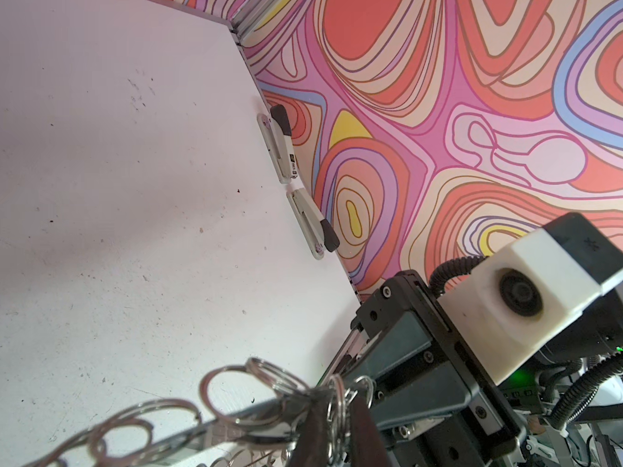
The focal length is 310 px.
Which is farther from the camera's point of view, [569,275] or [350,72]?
[350,72]

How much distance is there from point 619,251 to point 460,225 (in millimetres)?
597

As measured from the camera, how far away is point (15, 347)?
1.014 feet

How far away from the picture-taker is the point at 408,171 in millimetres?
691

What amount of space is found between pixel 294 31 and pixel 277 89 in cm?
12.8

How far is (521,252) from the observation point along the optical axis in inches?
4.38

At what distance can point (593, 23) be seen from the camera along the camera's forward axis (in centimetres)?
47.2

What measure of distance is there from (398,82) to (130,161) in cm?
52.0

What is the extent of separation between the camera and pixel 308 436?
0.075 metres

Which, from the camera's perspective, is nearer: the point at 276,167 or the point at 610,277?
the point at 610,277

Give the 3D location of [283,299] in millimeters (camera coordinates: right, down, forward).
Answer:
(-49, 113, 578)

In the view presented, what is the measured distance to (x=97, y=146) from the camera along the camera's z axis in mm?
428

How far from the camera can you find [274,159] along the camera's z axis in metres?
0.692

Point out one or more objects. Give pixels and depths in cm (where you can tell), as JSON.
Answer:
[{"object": "table", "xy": [35, 208], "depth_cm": 35.8}, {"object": "keyring", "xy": [148, 426]}]

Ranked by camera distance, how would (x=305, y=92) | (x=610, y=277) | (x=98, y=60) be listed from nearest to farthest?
1. (x=610, y=277)
2. (x=98, y=60)
3. (x=305, y=92)

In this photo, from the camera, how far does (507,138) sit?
0.575 meters

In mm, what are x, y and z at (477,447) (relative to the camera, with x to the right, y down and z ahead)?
(85, 102, 149)

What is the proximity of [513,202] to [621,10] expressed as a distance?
31.6 centimetres
